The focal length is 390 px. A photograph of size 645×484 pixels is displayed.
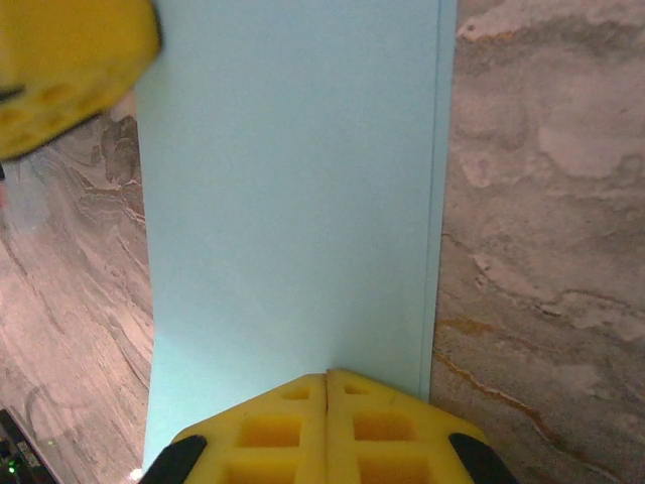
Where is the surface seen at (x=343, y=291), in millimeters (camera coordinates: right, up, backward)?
(4, -11, -86)

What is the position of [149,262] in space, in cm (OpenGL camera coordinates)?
(-6.2, -0.7, -13.9)

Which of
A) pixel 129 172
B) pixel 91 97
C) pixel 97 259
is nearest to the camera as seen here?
pixel 91 97

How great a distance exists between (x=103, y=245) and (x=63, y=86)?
3.28 inches

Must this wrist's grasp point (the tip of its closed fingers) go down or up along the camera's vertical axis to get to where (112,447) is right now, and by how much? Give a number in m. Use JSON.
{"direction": "down", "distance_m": 0.078}

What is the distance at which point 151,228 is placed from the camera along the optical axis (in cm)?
13.3

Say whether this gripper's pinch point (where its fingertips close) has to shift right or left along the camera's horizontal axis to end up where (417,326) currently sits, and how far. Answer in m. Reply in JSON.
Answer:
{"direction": "right", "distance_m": 0.017}

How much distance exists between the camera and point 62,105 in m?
0.104

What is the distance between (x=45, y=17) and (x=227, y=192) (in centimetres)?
5.3

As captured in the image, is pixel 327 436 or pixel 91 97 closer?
pixel 327 436

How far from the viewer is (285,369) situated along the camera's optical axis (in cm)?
10.5

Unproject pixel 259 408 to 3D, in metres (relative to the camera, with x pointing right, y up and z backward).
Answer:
(-0.012, -0.031, -0.073)

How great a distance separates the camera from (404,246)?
74 millimetres

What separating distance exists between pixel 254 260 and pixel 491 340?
0.196ft

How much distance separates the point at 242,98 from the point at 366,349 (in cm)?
6.4

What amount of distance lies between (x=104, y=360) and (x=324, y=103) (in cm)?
17.9

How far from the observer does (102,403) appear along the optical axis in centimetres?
20.9

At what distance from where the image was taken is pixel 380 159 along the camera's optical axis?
0.073m

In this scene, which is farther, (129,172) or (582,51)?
(129,172)

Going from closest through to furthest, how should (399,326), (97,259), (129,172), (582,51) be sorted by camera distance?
(582,51), (399,326), (129,172), (97,259)

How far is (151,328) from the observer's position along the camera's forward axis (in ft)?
0.493

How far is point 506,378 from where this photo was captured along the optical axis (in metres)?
0.067

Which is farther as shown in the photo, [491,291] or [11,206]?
[11,206]

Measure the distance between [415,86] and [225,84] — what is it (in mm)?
50

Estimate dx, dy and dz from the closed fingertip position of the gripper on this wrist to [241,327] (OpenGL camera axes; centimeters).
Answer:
(-2.5, 1.1, -1.9)

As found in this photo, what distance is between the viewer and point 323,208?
0.084 m

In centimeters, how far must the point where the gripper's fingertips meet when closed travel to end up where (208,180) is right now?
6.3
